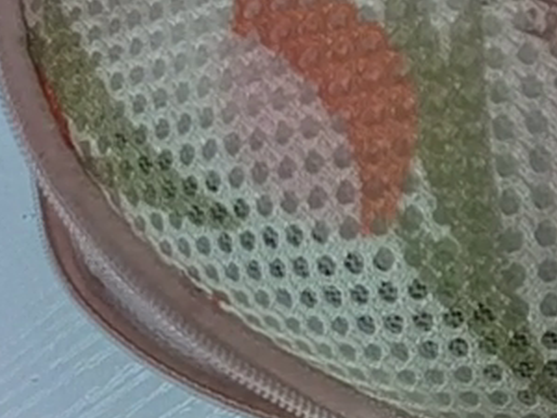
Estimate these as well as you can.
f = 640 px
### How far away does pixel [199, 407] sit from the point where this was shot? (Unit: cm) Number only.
15.1

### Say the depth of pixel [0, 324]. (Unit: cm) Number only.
17.3

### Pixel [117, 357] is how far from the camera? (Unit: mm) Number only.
159

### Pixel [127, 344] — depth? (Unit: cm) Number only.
15.4

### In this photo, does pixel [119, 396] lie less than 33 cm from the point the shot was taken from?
Yes.

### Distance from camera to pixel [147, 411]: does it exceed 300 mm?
No.

